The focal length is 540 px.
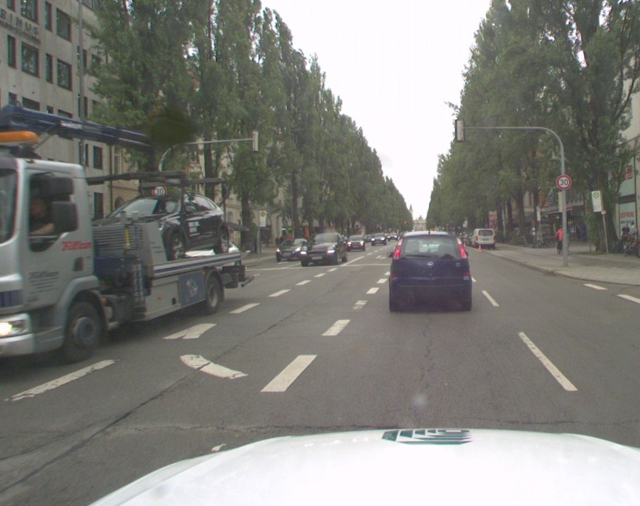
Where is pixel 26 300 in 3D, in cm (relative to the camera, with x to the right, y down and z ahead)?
(-333, 53, 705)

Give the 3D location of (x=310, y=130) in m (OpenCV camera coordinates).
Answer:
(-0.79, -15.79, 70.41)

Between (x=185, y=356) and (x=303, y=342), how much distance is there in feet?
5.13

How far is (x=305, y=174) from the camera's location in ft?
221

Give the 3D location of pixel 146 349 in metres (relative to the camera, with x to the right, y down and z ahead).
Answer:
(-2.33, 1.32, 8.16)

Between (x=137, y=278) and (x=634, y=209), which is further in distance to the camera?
(x=634, y=209)

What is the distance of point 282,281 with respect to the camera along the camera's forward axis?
19339 millimetres

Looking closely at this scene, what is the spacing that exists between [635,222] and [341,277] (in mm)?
30743

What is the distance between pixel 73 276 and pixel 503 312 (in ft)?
23.1

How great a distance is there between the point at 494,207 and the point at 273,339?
65763 mm

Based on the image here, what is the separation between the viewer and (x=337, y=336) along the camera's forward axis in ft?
27.3

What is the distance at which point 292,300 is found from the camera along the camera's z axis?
44.7 ft

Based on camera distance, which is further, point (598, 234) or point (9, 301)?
point (598, 234)

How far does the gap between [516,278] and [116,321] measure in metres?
13.0

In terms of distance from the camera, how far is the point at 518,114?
108 feet

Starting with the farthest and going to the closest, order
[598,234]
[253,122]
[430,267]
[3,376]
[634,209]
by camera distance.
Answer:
[253,122] > [634,209] > [598,234] > [430,267] > [3,376]

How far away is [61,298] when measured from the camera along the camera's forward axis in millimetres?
7323

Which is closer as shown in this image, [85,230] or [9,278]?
[9,278]

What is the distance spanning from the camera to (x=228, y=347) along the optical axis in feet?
25.7

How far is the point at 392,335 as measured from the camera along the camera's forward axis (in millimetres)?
8090

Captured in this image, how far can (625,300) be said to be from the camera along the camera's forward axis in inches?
425

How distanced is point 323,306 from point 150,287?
3.96 meters

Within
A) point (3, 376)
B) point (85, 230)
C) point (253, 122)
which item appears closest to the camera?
point (3, 376)
